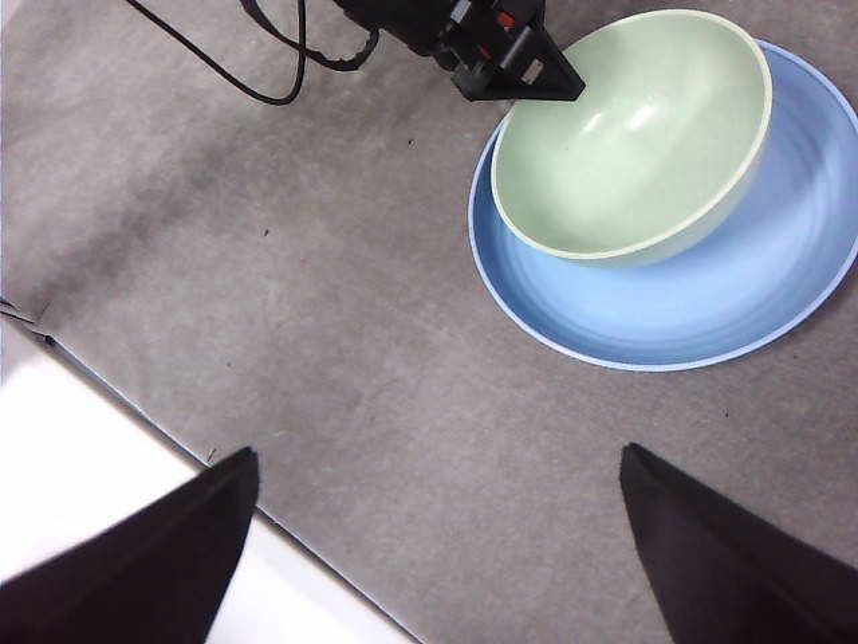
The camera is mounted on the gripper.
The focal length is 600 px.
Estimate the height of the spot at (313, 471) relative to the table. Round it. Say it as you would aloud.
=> zero centimetres
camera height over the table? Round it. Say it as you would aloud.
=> thirty-three centimetres
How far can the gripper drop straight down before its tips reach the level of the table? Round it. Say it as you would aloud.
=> twenty-one centimetres
